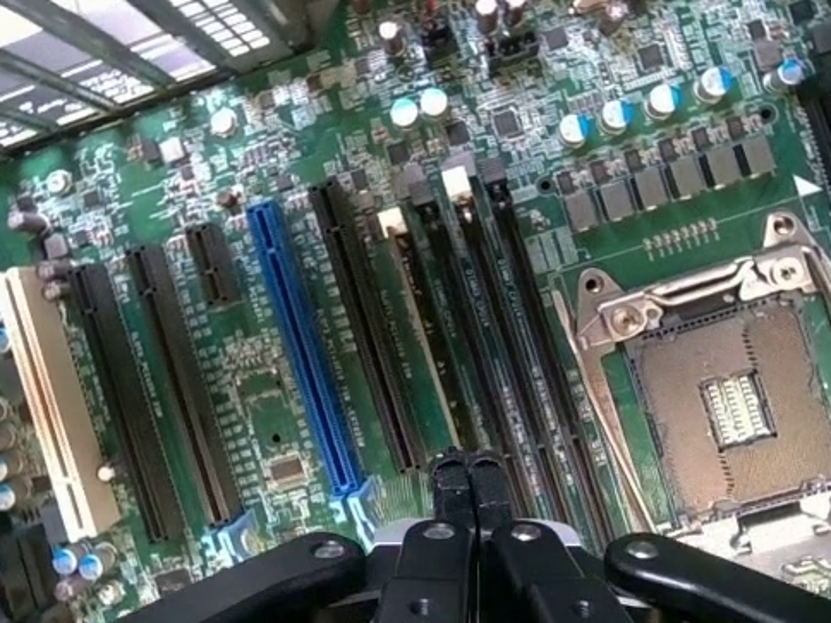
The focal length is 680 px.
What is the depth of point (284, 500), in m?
0.21
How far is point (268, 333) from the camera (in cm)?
21.4
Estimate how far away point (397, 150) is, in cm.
20.8
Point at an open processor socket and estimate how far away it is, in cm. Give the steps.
Position in the image: (732, 412)
Endpoints: (705, 269), (795, 565)
Size in pixels = sqrt((795 - 705)^2 + (565 - 269)^2) = 309 px
Physical size ≈ 8.7 cm
Depth = focal length * physical size / size in pixels = 680 * 8.7 / 309 = 19.1 cm
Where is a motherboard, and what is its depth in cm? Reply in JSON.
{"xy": [555, 93], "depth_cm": 20.3}
